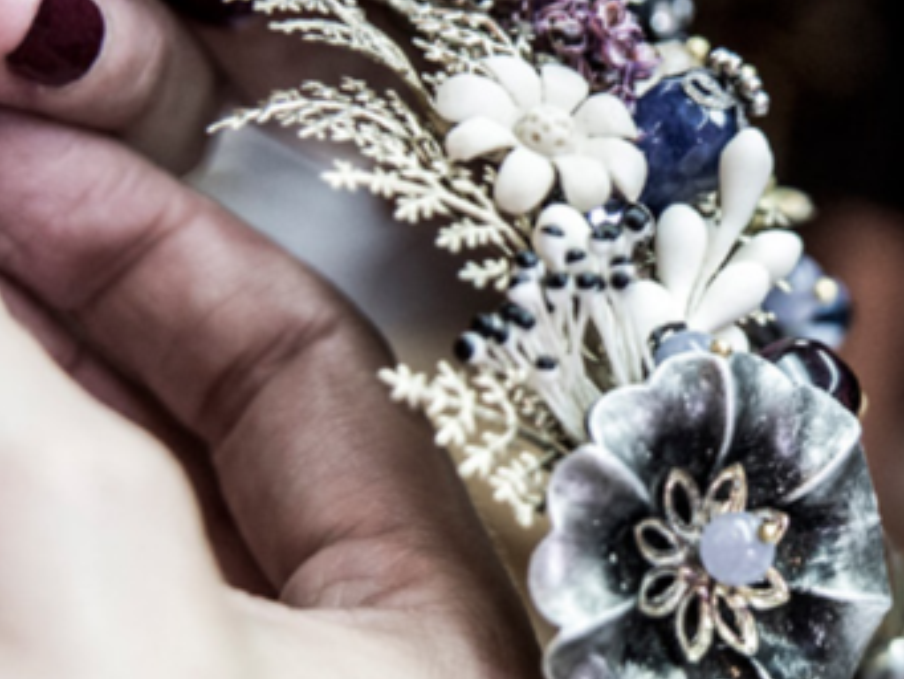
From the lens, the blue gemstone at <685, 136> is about 12 in away.
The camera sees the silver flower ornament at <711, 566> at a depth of 12 in.
